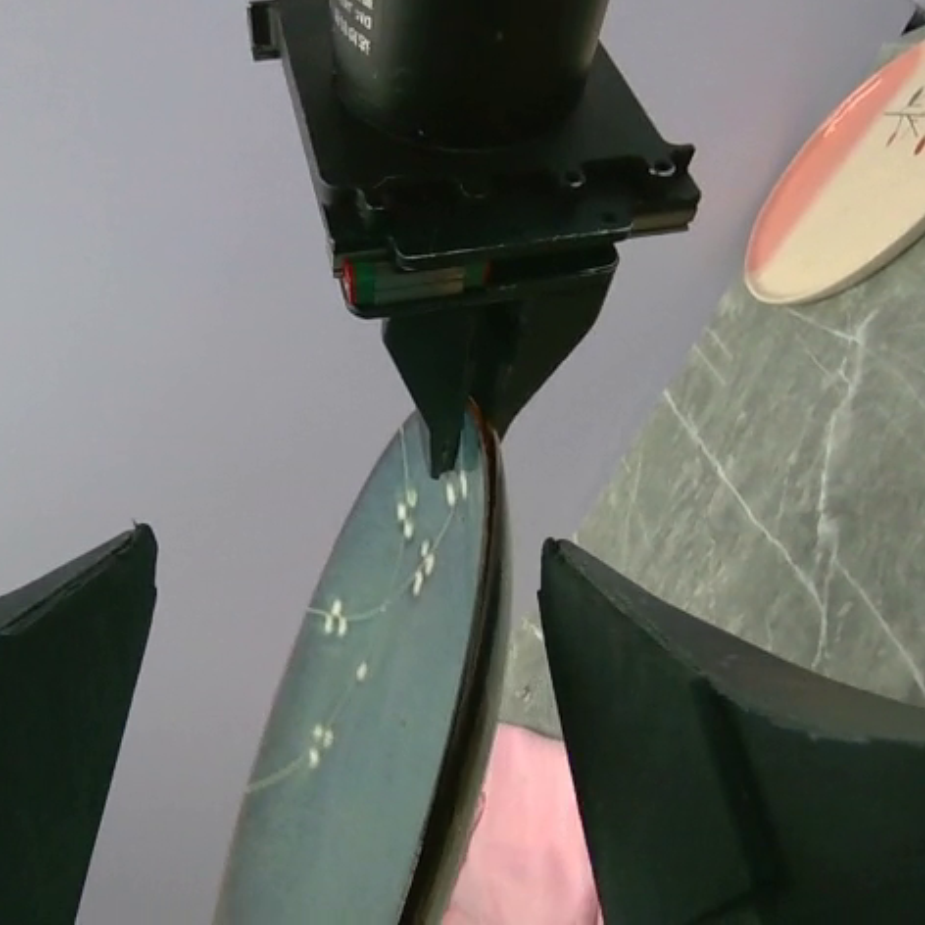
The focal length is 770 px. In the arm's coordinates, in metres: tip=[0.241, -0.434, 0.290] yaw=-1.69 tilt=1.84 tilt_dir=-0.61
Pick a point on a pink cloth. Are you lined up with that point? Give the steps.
Pink cloth: pixel (526, 875)
Spot straight below the gripper: (465, 616)
Offset right in the image ≈ -0.238 m (measured parallel to the ground, though from here the point appears right of the landing spot)
Offset up in the image ≈ 0.236 m (measured parallel to the ground, though from here the point appears below the landing spot)
Image right, in the arm's axes = (cos(yaw), sin(yaw)) = (cos(-1.69), sin(-1.69)) = (-0.119, -0.993)
Image up, in the arm's axes = (-sin(yaw), cos(yaw)) = (0.993, -0.119)
Move = offset right · image right + offset up · image up = -0.238 · (-0.119, -0.993) + 0.236 · (0.993, -0.119) = (0.263, 0.208) m
Goal = tip + move = (0.241, -0.434) + (0.263, 0.208) = (0.504, -0.226) m
Distance to move = √(0.263² + 0.208²) = 0.335 m
Lined up (within 0.02 m)? 0.335 ≥ 0.02, so no
